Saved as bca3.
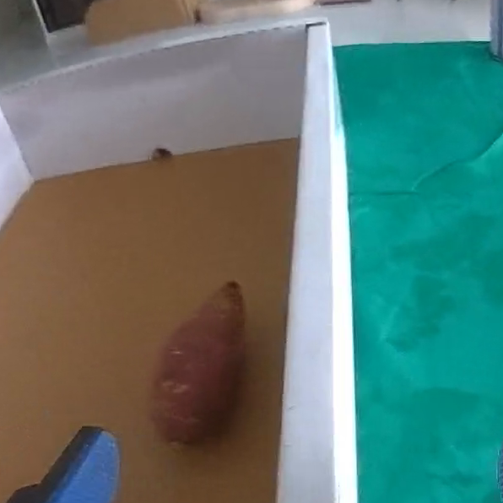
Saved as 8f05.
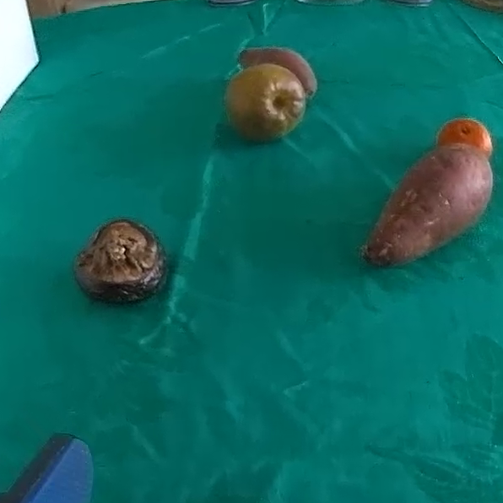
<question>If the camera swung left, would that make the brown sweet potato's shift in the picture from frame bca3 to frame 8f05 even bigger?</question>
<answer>Yes.</answer>
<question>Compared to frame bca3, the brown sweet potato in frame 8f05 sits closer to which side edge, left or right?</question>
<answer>Right.</answer>
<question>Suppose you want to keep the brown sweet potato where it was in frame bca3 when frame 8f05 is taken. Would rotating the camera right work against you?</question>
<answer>No.</answer>
